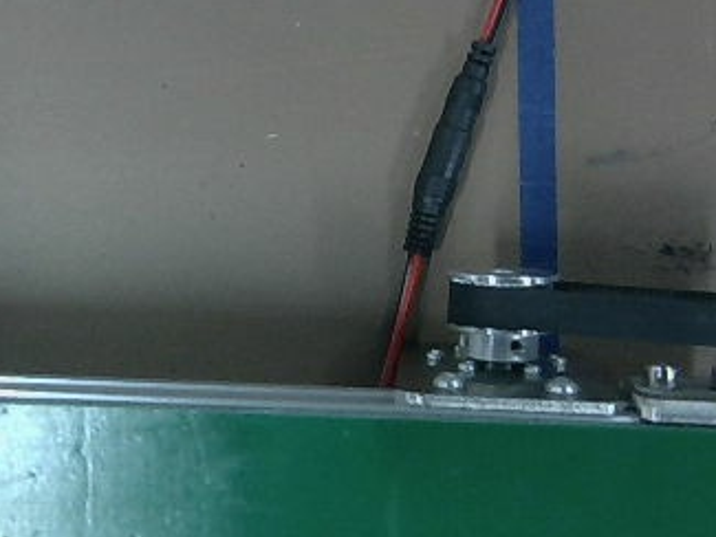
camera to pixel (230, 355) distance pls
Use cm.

Roughly 29.2cm from the viewpoint.

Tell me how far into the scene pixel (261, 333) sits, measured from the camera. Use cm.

Maybe 29.1cm.

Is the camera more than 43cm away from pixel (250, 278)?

No

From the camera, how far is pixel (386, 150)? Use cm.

Maybe 28.5cm.

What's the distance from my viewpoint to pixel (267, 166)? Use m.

It's about 0.287m away.

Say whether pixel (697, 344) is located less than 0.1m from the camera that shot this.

No

